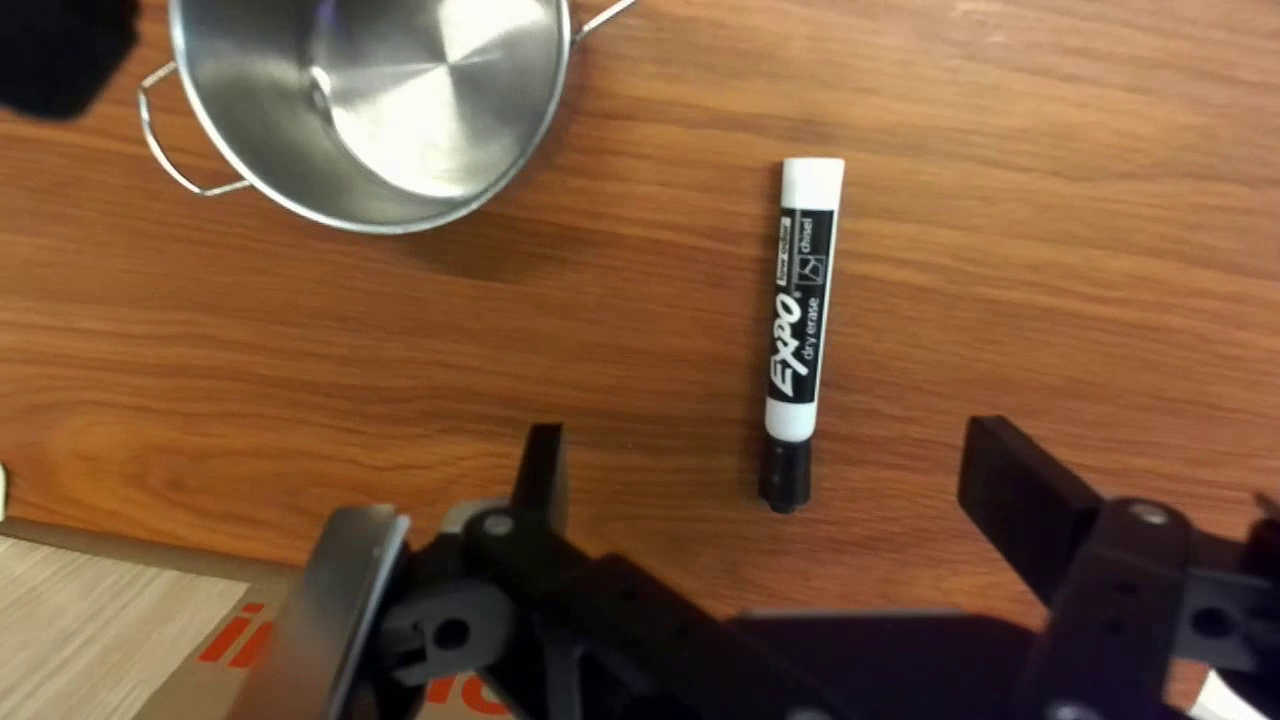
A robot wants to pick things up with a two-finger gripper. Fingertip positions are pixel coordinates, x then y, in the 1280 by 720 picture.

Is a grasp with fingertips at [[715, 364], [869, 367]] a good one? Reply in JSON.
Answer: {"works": true}

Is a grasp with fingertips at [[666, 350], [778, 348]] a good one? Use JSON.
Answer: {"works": false, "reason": "finger_hits_object"}

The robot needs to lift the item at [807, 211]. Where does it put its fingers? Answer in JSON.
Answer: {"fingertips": [[737, 340], [851, 345]]}

